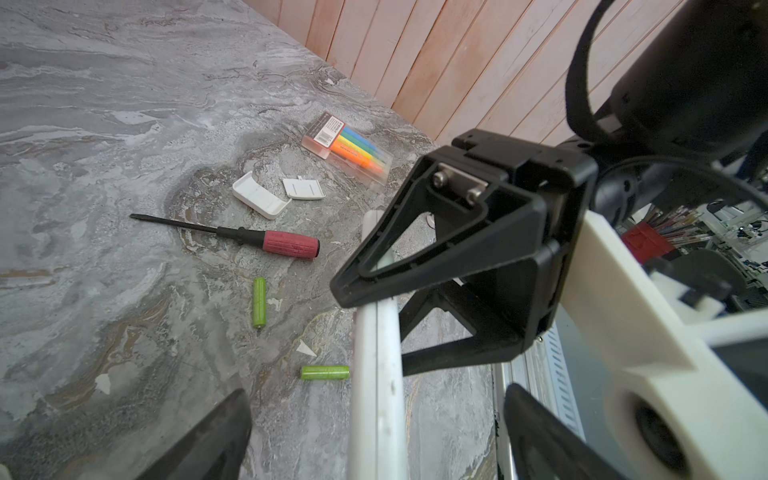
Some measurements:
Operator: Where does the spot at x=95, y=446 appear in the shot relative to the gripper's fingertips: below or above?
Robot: Below.
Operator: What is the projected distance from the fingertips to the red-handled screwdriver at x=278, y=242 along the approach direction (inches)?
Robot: Around 7.2 inches.
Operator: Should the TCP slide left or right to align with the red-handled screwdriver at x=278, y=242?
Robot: Left.
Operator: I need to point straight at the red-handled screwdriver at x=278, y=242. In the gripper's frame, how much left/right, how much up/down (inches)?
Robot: 3.7 inches left, 1.1 inches down.
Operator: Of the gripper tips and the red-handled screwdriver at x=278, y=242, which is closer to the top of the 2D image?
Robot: The red-handled screwdriver at x=278, y=242.
